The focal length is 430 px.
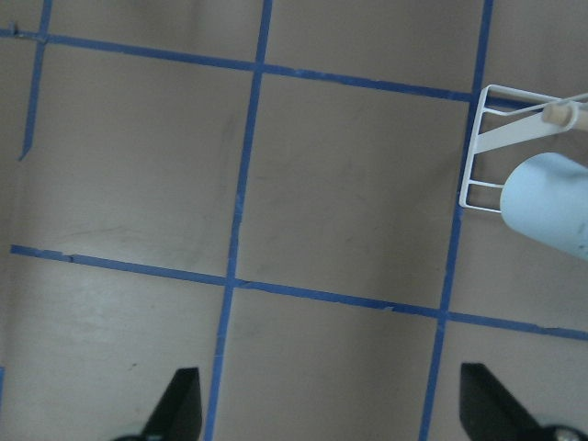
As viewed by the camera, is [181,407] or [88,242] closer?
[181,407]

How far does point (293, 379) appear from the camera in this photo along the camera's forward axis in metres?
0.477

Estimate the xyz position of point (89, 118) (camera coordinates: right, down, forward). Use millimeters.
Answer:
(-228, -112, 472)

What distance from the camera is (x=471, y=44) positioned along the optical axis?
1.504 feet

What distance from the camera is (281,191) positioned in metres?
0.470

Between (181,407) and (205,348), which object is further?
(205,348)

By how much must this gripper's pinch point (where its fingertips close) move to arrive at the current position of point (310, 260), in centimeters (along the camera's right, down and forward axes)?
(0.5, -1.4, 31.2)

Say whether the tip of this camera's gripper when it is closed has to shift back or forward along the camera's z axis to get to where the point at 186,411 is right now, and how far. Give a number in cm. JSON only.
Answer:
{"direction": "back", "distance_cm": 3.2}

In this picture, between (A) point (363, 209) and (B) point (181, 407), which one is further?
(A) point (363, 209)

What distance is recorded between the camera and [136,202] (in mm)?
474

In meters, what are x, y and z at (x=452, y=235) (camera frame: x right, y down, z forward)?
(0.171, 0.016, 0.467)

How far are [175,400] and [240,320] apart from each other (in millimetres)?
360

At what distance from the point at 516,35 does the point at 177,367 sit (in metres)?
0.519

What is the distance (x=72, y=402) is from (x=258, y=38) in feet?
1.506

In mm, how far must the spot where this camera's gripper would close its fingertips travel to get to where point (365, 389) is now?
347

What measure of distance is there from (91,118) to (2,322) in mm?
252

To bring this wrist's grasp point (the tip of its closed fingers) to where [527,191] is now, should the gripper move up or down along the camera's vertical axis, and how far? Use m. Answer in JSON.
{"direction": "up", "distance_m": 0.083}

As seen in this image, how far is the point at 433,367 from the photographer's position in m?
0.472

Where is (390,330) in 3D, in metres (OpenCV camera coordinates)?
(0.104, 0.121, 0.472)

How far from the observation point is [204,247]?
18.66 inches

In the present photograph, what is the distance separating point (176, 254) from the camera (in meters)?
0.475

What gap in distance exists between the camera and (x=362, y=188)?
0.468m

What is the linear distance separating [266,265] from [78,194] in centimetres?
22.4

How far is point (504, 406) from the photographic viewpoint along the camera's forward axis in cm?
11.5

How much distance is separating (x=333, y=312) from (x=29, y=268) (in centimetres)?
34.5
